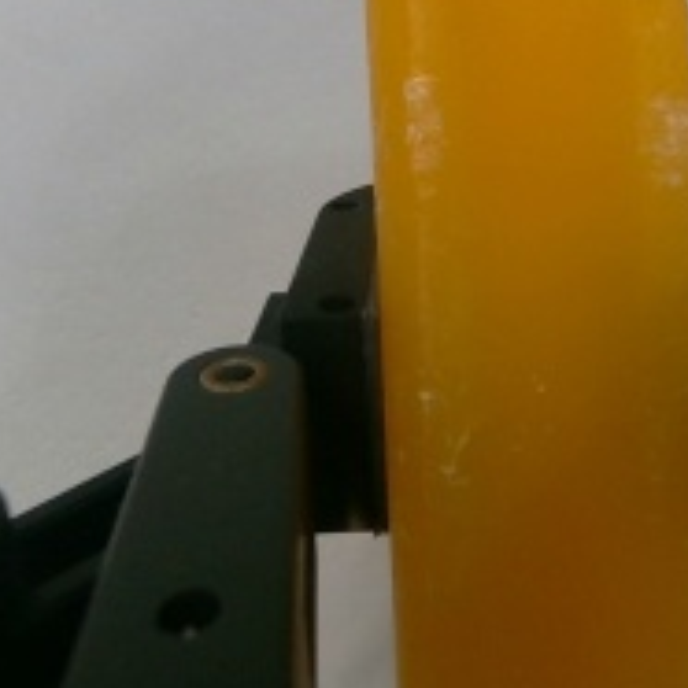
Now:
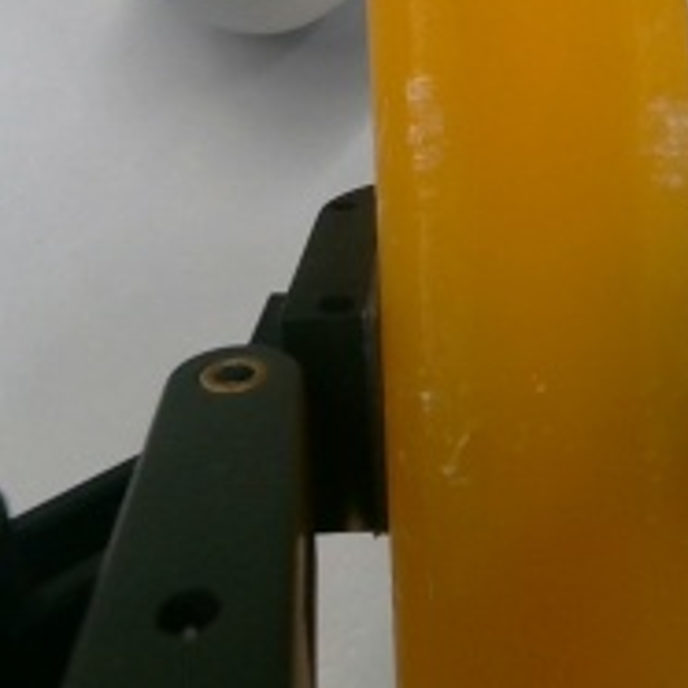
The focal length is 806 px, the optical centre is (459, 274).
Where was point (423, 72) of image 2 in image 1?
moved
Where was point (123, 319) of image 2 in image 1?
[4, 14]
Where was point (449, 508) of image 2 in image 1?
moved
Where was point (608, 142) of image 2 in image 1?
moved
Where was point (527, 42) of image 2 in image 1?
moved
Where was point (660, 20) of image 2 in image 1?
moved
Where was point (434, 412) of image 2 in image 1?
moved
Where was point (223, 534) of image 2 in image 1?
on the gripper
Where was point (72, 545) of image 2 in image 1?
on the gripper
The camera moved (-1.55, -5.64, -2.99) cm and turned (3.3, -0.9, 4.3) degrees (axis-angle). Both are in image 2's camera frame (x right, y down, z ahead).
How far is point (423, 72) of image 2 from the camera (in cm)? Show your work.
Same point in image 1: it moved, so can't triangulate
Depth ≈ 8.0 cm
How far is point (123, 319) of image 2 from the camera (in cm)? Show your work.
Same point in image 1: (4, 14)
Lens distortion: small
Without the rotation = (4, 14) rotated by (-3.3, 0.9, -4.3) degrees = (11, 100)
Shift in y = 100 − 319 = -219 px
Pixels from centre = 100 − 274 = -174 px
Depth = (focal length × move down − pixels from centre × move ahead) ÷ shift = (806 × (-5.64) − (-174) × (-2.99)) ÷ (-219) = (-4545.84 − 520.26) ÷ (-219) = -5066.1 ÷ (-219) = 23.1 cm
